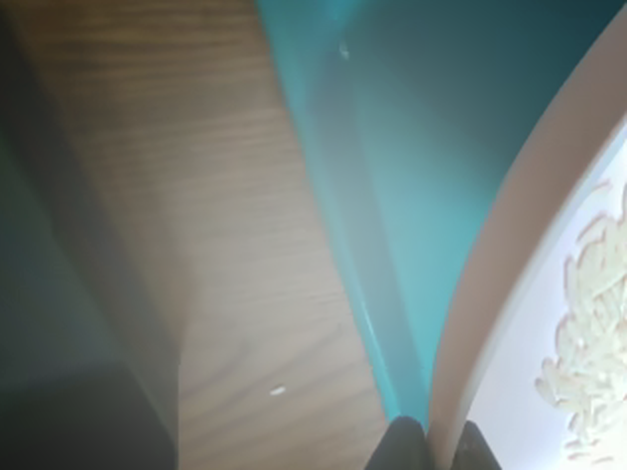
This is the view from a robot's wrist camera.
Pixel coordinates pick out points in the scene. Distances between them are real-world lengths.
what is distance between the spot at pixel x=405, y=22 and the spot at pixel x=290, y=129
5 cm
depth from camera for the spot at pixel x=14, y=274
22 cm
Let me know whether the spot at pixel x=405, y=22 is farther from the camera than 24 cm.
no
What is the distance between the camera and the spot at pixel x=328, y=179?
19 cm
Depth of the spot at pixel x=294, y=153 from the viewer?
20 cm
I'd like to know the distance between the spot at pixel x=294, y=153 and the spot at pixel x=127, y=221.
6 cm
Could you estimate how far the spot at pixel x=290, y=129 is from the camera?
20 cm
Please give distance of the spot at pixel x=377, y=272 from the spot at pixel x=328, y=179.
4 cm
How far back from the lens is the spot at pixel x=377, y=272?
22 cm
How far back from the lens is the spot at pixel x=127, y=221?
21 cm
